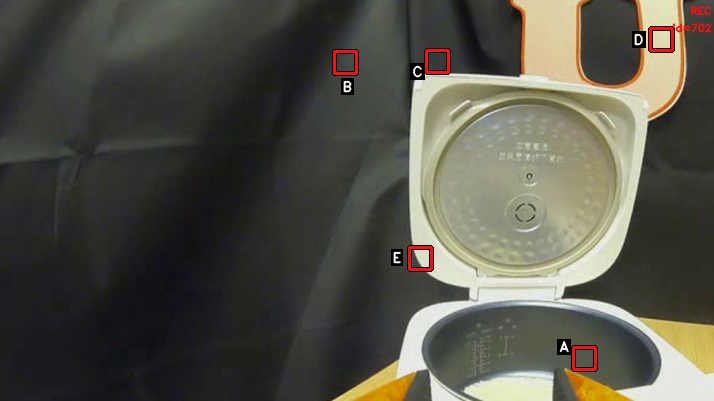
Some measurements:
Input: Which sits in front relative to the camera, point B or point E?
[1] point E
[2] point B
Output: 1
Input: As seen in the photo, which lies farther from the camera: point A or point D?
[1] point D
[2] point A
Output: 1
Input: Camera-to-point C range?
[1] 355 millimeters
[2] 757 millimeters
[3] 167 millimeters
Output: 2
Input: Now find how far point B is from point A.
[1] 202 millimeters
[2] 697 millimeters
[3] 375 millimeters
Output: 2
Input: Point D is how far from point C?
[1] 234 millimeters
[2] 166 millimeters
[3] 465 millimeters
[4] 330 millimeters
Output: 3
